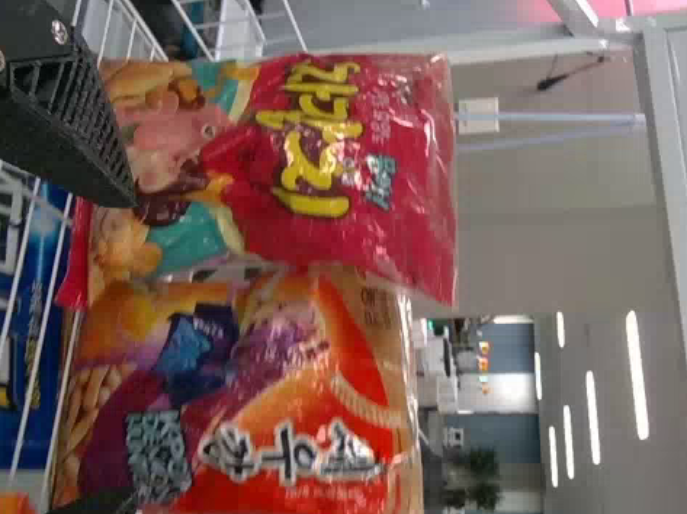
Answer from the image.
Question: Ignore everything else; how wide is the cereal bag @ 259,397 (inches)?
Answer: 4.9 in

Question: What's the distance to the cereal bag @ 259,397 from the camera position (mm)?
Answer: 289 mm

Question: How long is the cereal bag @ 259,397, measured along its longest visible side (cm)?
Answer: 18.5 cm

